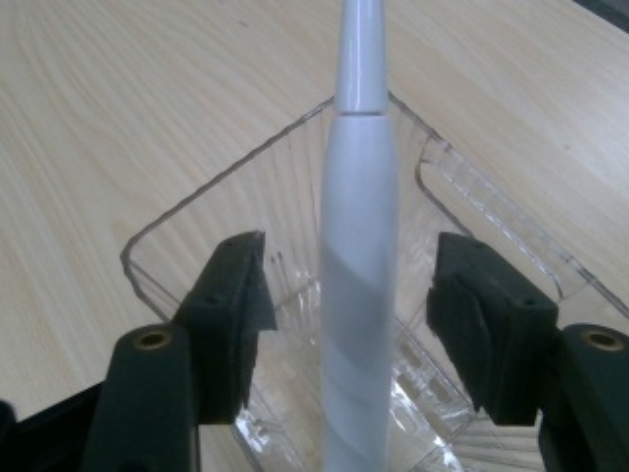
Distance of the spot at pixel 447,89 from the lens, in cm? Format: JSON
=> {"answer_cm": 28.5}
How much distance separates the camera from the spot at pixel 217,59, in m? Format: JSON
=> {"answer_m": 0.301}
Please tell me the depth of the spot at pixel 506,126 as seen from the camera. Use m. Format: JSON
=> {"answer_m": 0.271}
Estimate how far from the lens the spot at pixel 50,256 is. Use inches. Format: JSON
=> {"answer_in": 9.2}
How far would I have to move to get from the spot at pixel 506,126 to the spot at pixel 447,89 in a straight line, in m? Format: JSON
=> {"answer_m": 0.046}
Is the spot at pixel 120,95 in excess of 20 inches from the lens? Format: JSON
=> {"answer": false}
